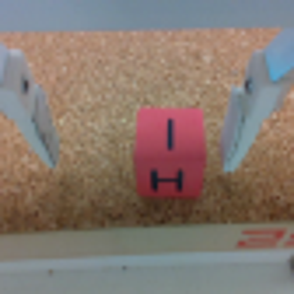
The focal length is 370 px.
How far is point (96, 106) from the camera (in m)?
0.245
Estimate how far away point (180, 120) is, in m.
0.190
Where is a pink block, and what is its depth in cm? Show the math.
Pixel: (169, 155)
Edges: (169, 110), (169, 194)
Apparent span = 194 - 110 = 84 px
True span: about 4.4 cm
Depth = focal length * true span / apparent span = 370 * 4.4 / 84 = 19.4 cm
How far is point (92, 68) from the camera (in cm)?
26.7
